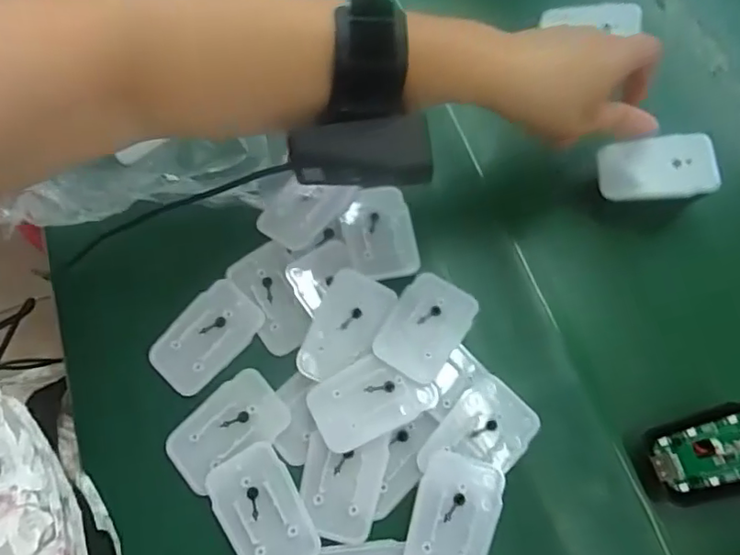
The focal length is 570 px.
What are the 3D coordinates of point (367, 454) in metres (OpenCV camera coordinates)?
(-0.002, 0.101, 0.327)

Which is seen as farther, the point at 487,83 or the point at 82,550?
the point at 487,83

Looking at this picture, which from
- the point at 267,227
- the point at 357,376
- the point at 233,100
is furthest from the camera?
the point at 267,227

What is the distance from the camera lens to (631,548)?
0.399m

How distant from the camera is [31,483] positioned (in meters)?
0.199

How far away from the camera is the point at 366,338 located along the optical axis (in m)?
0.346

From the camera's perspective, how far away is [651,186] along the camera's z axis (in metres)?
0.366

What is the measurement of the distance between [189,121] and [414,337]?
6.89 inches

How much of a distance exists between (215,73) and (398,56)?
0.086m

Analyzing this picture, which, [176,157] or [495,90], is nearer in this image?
[495,90]

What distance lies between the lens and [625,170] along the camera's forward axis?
1.223 ft

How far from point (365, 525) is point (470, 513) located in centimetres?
5.8

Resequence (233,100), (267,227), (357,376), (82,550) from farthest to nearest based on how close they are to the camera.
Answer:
(267,227), (357,376), (233,100), (82,550)

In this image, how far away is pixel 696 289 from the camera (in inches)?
28.62

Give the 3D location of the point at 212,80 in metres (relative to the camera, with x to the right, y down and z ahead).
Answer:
(-0.074, -0.092, 0.262)

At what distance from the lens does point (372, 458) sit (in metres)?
0.327

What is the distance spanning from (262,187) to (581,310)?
543mm

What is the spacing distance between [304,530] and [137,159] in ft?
0.875

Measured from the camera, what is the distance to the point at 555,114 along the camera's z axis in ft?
1.002

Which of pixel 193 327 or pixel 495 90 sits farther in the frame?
pixel 193 327

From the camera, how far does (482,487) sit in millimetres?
320

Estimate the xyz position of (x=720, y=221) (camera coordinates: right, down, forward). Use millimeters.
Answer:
(441, -71, 722)

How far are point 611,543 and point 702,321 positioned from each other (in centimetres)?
42.2
